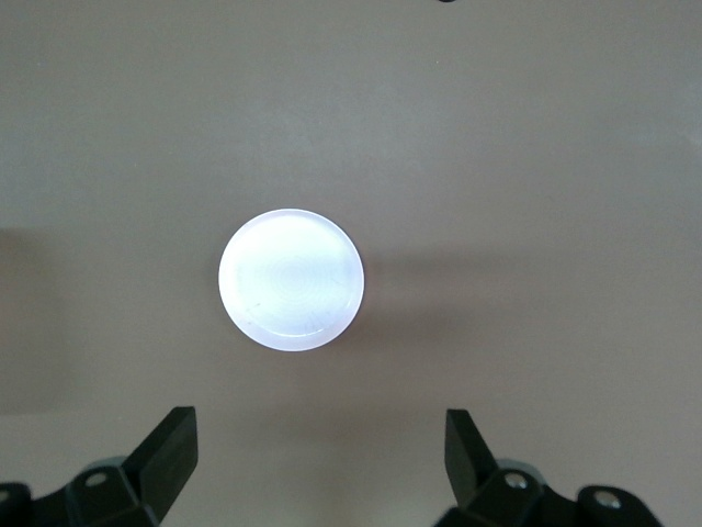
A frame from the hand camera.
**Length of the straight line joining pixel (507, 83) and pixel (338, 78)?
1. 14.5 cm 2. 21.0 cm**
2

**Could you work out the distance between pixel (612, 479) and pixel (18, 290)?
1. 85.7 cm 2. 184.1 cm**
1

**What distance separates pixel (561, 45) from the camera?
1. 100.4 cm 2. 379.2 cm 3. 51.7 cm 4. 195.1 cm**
3

